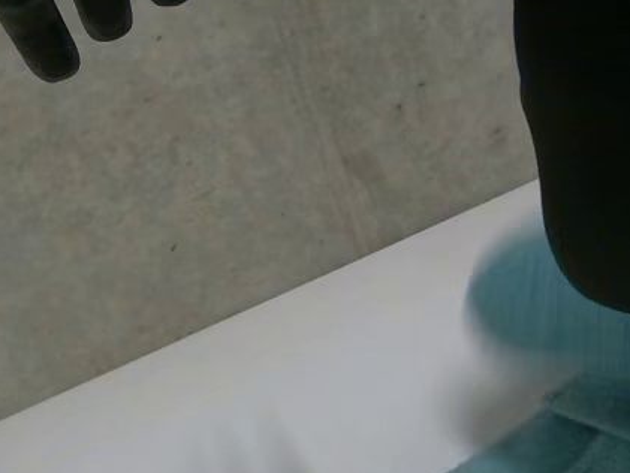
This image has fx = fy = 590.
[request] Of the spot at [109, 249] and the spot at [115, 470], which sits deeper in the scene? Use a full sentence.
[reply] Of the two, the spot at [109, 249] and the spot at [115, 470], the farther is the spot at [109, 249].
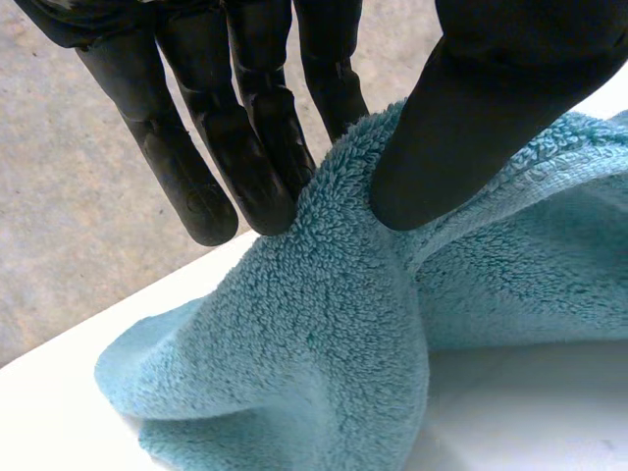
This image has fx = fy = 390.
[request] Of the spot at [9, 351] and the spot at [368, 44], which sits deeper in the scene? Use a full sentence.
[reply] Of the two, the spot at [9, 351] and the spot at [368, 44], the farther is the spot at [368, 44].
